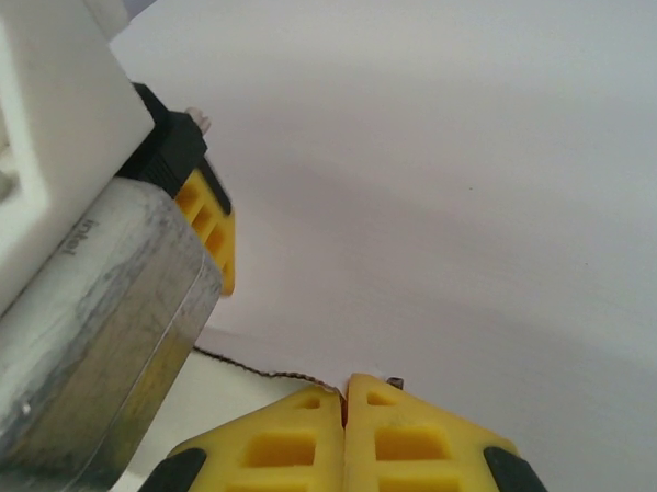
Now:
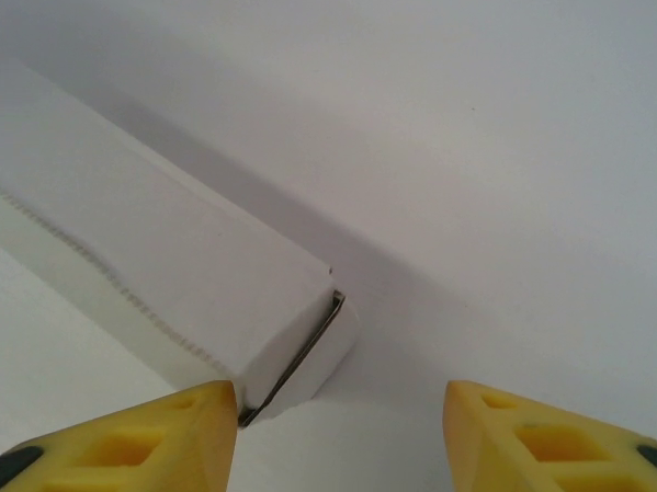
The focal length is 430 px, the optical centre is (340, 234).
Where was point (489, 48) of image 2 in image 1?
[486, 127]
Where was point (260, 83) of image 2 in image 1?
[268, 204]
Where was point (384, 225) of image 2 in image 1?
[372, 332]
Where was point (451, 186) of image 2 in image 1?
[442, 282]
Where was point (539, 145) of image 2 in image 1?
[541, 222]
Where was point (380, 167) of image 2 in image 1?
[370, 270]
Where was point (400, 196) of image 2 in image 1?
[390, 299]
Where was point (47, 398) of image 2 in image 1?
out of view
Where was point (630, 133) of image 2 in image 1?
[655, 190]
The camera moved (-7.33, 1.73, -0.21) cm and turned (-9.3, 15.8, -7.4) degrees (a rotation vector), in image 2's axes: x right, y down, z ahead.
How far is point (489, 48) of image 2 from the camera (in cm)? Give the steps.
In image 1: (486, 127)
Lens distortion: small
With the camera's turn undone = (486, 127) rotated by (9.3, -15.8, 7.4) degrees = (383, 70)
Disparity in x = 383 - 489 = -106 px
Pixels from centre = 383 - 340 = 43 px
Depth = (focal length * move right - pixels from centre * move ahead) / disparity = (430 * (-7.33) - 43 * (-0.21)) / (-106) = (-3151.9 - (-9.03)) / (-106) = -3142.87 / (-106) = 29.6 cm
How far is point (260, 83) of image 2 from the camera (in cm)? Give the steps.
In image 1: (268, 204)
Lens distortion: small
With the camera's turn undone = (268, 204) rotated by (9.3, -15.8, 7.4) degrees = (143, 108)
Disparity in x = 143 - 260 = -117 px
Pixels from centre = 143 - 340 = -197 px
Depth = (focal length * move right - pixels from centre * move ahead) / disparity = (430 * (-7.33) - (-197) * (-0.21)) / (-117) = (-3151.9 - 41.37) / (-117) = -3193.27 / (-117) = 27.3 cm
